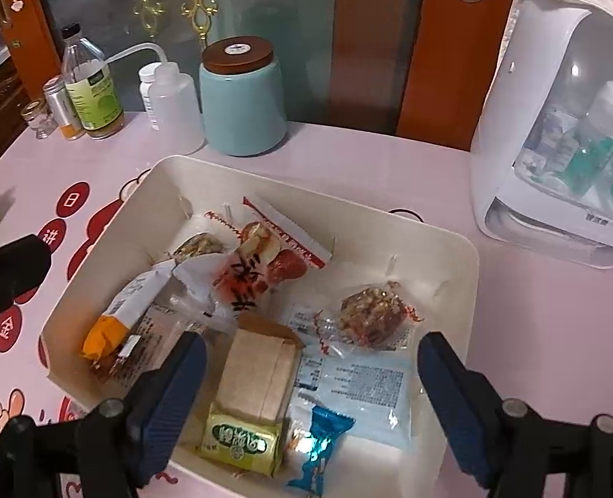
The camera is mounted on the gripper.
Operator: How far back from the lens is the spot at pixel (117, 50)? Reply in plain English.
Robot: The distance from the camera to the spot at pixel (117, 50) is 18.6 inches.
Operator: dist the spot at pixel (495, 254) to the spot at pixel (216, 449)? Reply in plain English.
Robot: The spot at pixel (216, 449) lies at a distance from the spot at pixel (495, 254) of about 14.1 inches.
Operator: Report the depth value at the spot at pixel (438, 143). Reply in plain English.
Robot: The picture puts the spot at pixel (438, 143) at a depth of 19.8 inches.
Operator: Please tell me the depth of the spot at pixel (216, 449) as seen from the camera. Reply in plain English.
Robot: The distance from the camera to the spot at pixel (216, 449) comes out to 9.4 inches.
